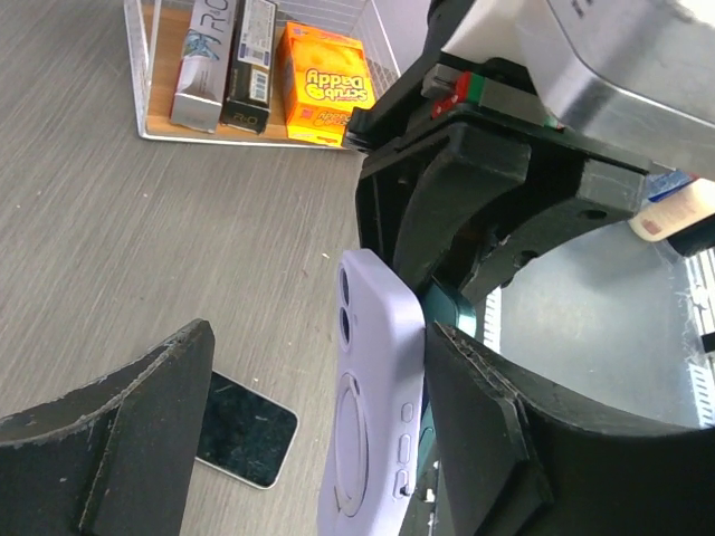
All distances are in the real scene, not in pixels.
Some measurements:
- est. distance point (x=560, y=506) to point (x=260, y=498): 381 mm.
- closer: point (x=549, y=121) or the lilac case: Point (x=549, y=121).
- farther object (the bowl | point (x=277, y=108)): No bowl visible.
